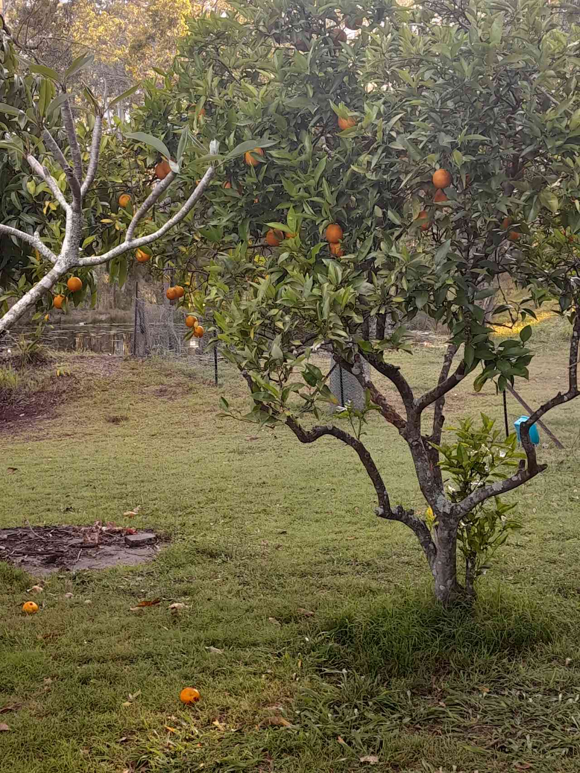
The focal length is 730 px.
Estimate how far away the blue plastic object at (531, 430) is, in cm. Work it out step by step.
Opposite edges: (519, 416), (519, 443)
Actual span ≈ 24.2 cm
Span in the image = 443 - 416 = 27 px
Depth = focal length · actual span / span in the image = 730 · 24.2 / 27 = 654.3 cm
